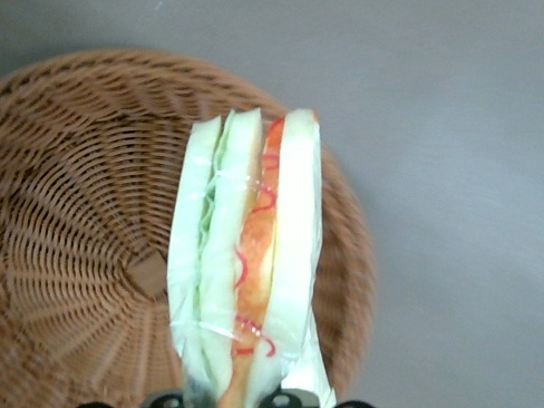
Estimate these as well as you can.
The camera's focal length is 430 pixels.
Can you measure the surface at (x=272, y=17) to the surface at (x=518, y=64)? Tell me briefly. distance from the surface at (x=272, y=17) to the surface at (x=518, y=64) is roughly 17.1cm
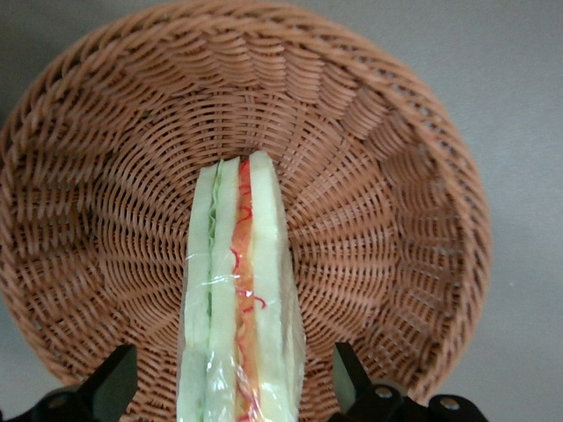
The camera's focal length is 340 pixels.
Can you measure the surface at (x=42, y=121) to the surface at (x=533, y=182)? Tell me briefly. distance from the surface at (x=42, y=121) to the surface at (x=533, y=182) is roughly 29.9cm
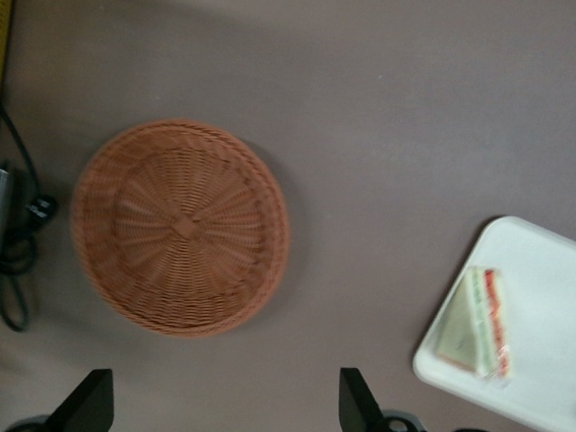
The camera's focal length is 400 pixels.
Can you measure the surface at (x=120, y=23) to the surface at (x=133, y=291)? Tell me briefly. distance from the surface at (x=120, y=23) to the surface at (x=133, y=291) is roughly 36.8cm
